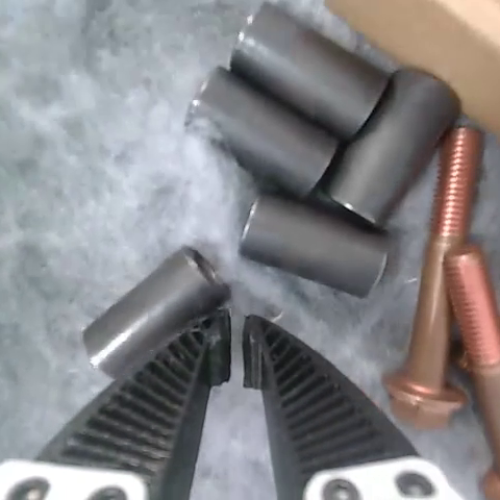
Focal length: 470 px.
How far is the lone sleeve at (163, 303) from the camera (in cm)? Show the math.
Physical size ≈ 4.0 cm
Edges: (88, 356), (213, 269)
Apparent size = sqrt((213 - 88)^2 + (356 - 269)^2) = 152 px
Distance from the camera = focal length * physical size / apparent size = 470 * 4.0 / 152 = 12.4 cm
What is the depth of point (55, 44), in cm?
12.8
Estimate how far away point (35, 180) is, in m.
0.13
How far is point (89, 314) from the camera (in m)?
0.14
